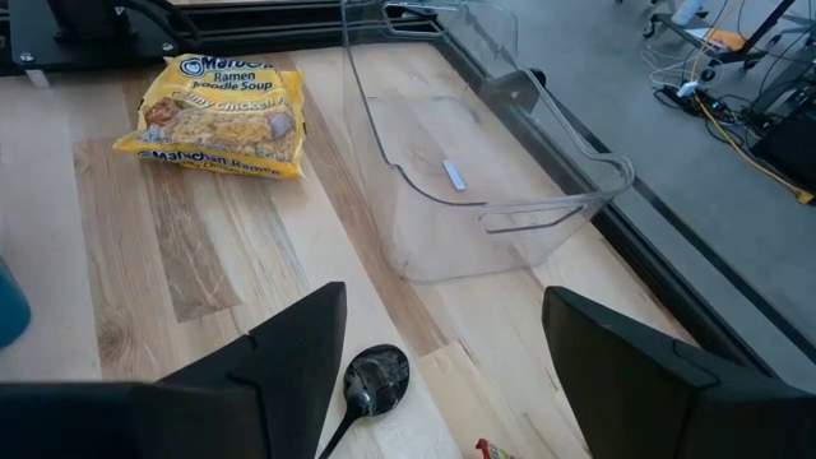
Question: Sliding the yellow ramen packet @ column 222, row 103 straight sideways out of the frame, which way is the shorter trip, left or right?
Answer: left

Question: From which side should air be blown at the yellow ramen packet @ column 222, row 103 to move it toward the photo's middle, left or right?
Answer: left

